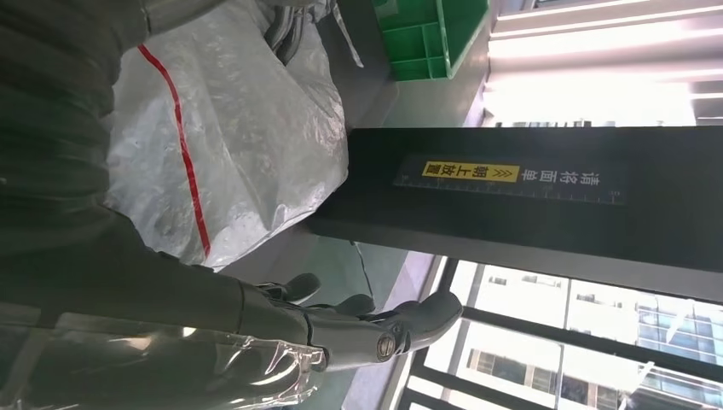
distance from camera to the spot at pixel (419,21) (millimeters):
420
